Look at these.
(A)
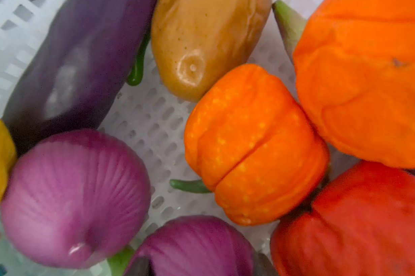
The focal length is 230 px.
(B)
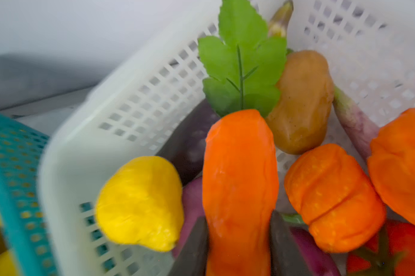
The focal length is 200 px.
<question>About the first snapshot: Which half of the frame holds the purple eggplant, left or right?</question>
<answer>Left</answer>
